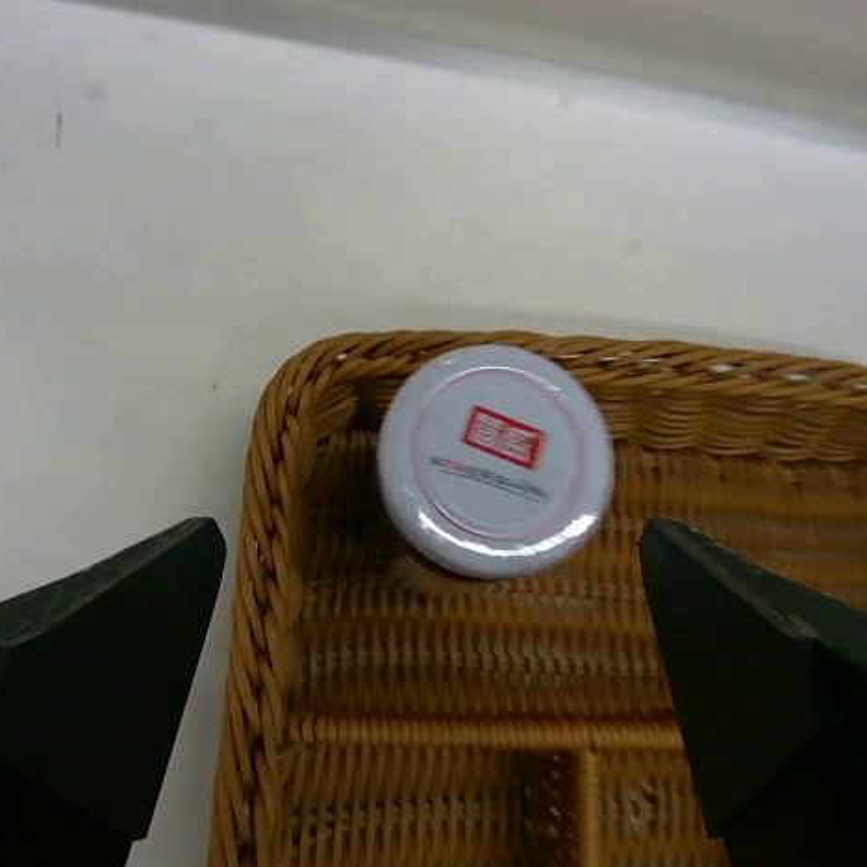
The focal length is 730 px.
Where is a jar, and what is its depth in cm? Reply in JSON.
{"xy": [495, 452], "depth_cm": 18.7}
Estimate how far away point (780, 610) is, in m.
0.09
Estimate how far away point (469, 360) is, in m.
0.19
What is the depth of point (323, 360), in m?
0.23
